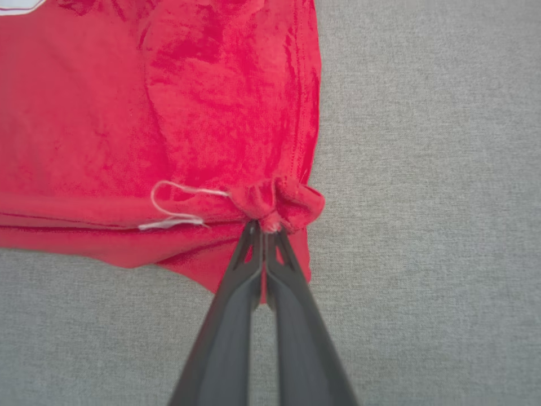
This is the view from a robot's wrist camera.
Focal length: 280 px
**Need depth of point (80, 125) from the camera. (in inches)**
7.5

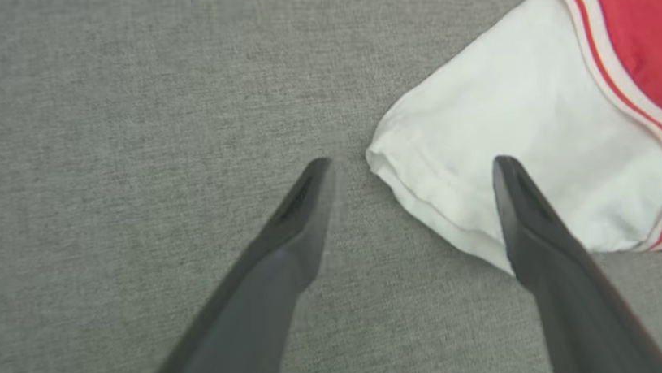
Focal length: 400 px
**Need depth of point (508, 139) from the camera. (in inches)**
5.9

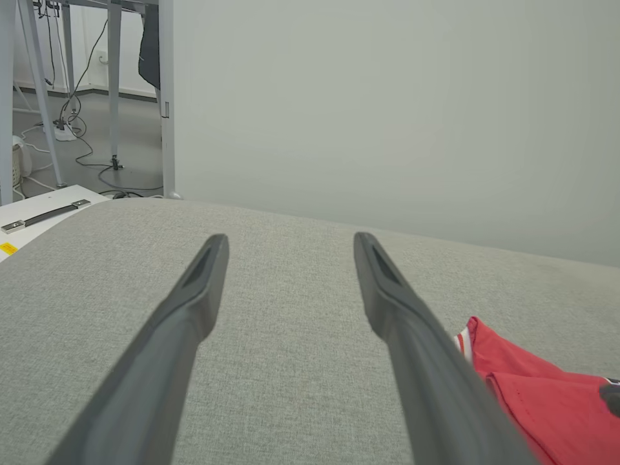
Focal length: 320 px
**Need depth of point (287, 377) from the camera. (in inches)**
9.1

